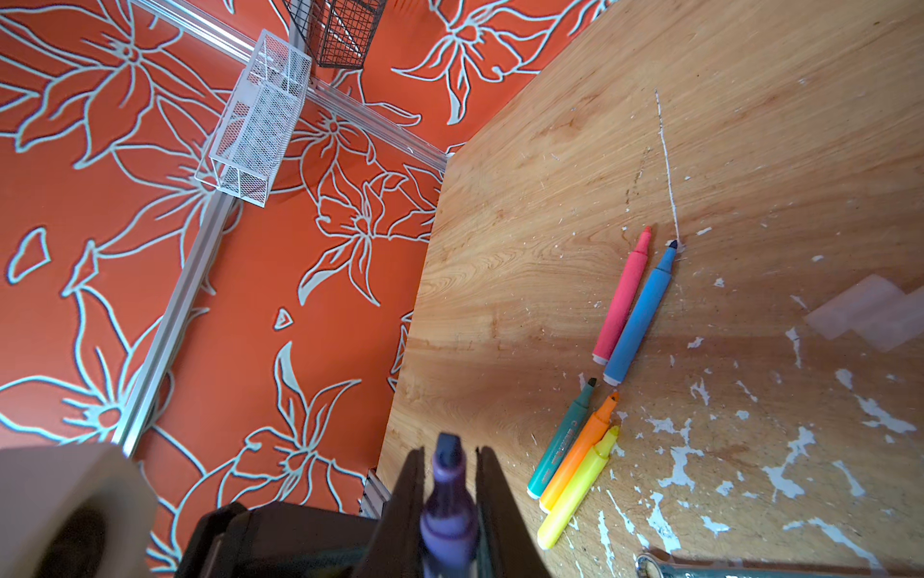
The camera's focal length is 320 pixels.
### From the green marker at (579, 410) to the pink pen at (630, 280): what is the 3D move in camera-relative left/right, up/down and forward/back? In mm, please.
right: 44; up: 111; back: 5

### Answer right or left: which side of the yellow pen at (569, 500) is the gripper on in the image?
left

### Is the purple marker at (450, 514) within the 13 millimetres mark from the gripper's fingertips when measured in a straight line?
No

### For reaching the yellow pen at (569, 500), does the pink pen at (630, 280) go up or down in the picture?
down

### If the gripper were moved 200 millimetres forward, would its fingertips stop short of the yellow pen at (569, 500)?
No

